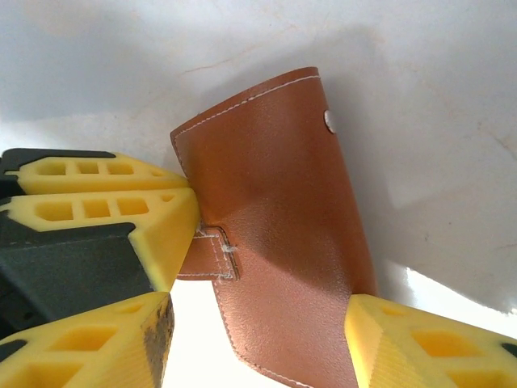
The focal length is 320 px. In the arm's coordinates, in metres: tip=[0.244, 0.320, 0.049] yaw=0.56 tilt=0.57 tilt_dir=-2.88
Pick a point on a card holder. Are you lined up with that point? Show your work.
Card holder: pixel (275, 218)
Spot straight below the gripper: (285, 282)
Gap right in the image ~ -0.005 m
Gap up in the image ~ 0.023 m
Image right, in the arm's axes = (cos(yaw), sin(yaw)) = (cos(0.56), sin(0.56)) = (0.847, 0.531)
Image up, in the arm's axes = (-sin(yaw), cos(yaw)) = (-0.531, 0.847)
Move = gap right * image right + gap up * image up = -0.005 * (0.847, 0.531) + 0.023 * (-0.531, 0.847) = (-0.016, 0.017) m
Goal = tip + move = (0.244, 0.320) + (-0.016, 0.017) = (0.228, 0.337) m
Length of the move = sqrt((-0.016)**2 + 0.017**2) = 0.023 m
Lined up (within 0.02 m)? 0.023 >= 0.02, so no
